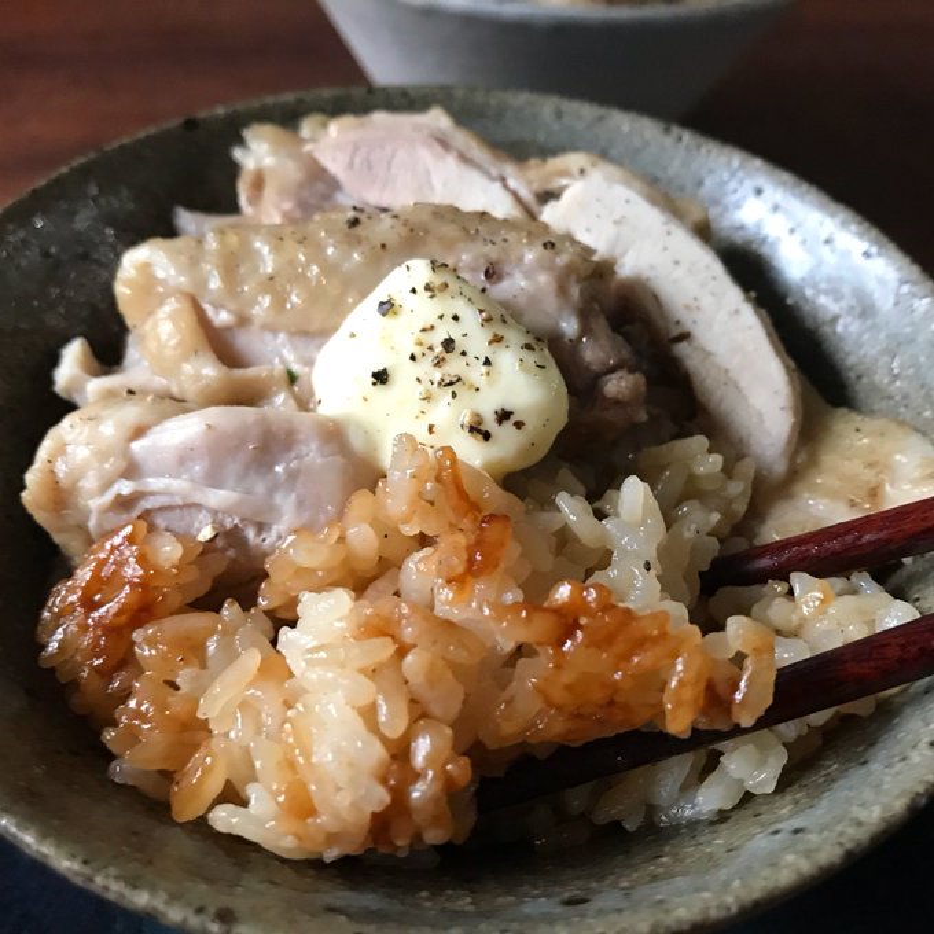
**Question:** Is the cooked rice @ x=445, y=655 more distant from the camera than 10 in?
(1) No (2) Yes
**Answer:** 1

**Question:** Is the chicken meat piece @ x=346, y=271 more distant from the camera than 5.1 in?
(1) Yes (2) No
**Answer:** 1

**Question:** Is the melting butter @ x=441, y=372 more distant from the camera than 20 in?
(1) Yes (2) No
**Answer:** 2

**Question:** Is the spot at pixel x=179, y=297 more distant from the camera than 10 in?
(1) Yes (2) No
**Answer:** 2

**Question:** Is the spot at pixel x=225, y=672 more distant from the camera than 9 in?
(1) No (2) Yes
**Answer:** 1

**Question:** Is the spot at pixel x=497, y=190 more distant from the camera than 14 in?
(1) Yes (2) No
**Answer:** 2

